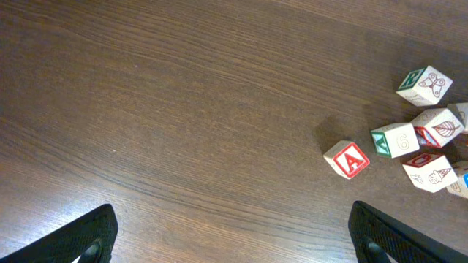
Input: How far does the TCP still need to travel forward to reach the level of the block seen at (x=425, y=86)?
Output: 17.2 centimeters
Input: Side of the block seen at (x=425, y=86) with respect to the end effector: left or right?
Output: right
